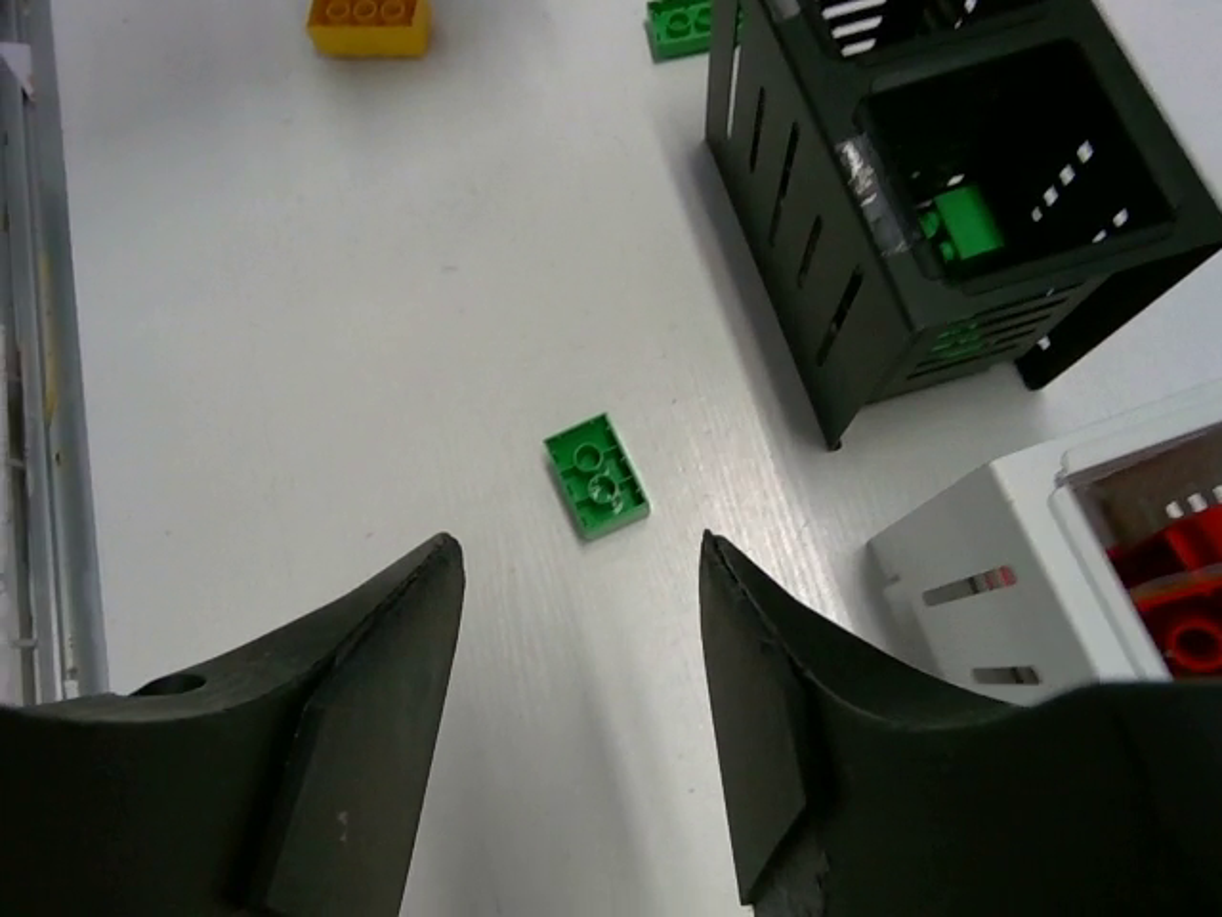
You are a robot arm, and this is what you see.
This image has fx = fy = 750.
Question: Left or right: which direction should I push the white container at pixel 974,554 to widen its gap from the photo's centre line?
1) right
2) left
Answer: 1

Question: From the middle of the image, which direction, left or right, should a sideways sweep go so that it meets the white container at pixel 974,554 on its way to the border?
1) left
2) right
Answer: 2

